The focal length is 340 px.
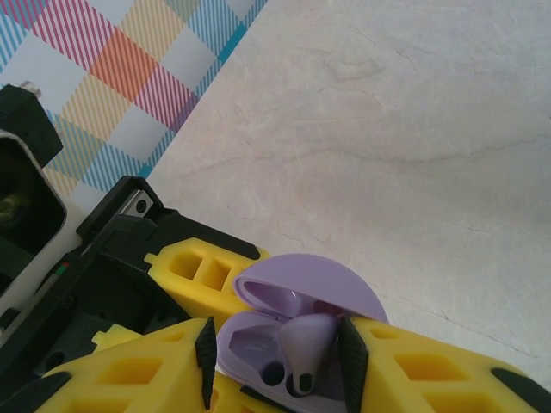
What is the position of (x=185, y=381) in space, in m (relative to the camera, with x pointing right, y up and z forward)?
(-0.017, -0.034, 0.066)

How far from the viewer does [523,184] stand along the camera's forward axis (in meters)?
0.28

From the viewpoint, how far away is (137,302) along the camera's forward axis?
136mm

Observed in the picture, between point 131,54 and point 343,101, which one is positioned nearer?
point 343,101

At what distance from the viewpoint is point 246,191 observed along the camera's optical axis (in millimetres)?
471

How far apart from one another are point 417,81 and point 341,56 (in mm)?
127

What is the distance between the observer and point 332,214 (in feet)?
1.25

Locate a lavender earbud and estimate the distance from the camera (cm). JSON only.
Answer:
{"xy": [306, 340], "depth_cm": 9.0}

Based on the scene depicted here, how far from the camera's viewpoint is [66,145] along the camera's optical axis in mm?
580

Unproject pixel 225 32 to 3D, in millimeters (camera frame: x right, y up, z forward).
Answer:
(-93, 352, 673)

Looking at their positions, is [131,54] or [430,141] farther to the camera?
[131,54]

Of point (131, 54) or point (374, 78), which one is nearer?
point (374, 78)

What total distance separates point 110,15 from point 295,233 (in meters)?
0.47

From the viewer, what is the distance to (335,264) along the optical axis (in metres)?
0.10

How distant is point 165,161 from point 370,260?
43.1cm

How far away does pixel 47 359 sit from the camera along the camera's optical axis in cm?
10.2

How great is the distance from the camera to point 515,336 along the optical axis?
25.1 cm
